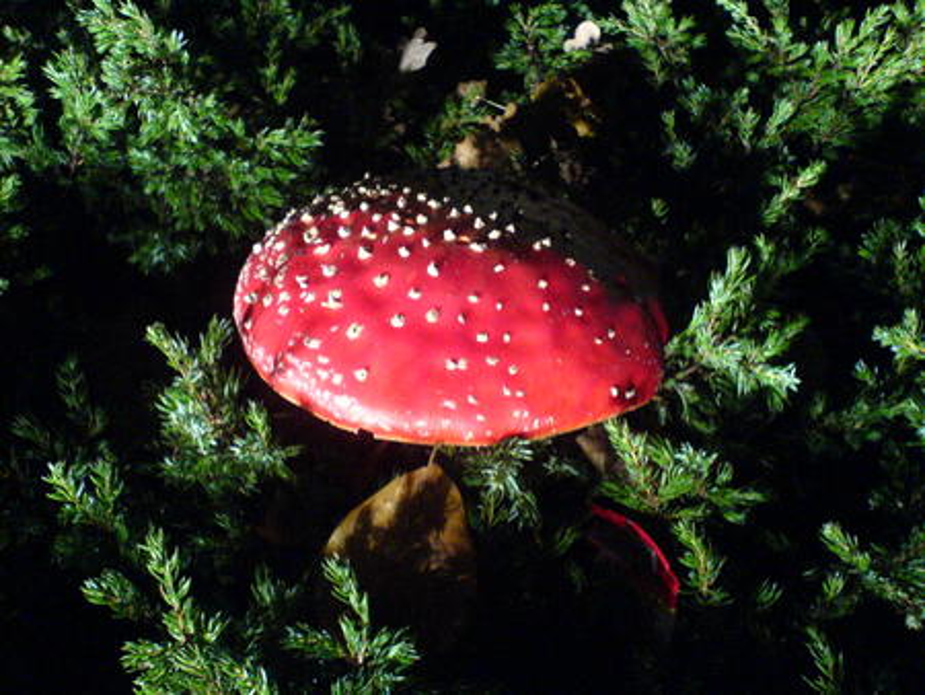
From where this photo was taken, how far away is the fallen leaf at column 414, row 556, in centimeters?

33.0

Looking at this photo, what's the depth of the fly agaric mushroom at column 445, row 321, in centimeters?

32.2

Would you say the point at column 646, row 418 lies more than 76 centimeters from where the camera is? (Y/N)

N

Where along the depth axis is the point at column 648, row 584, counting from the camera, in centimeters?

33.3

The fallen leaf at column 414, row 556 and the fly agaric mushroom at column 445, row 321: distance, in centimeters?

8.1

How far off is the point at column 169, row 151 from whoever took this picture, in centimeters?

37.4

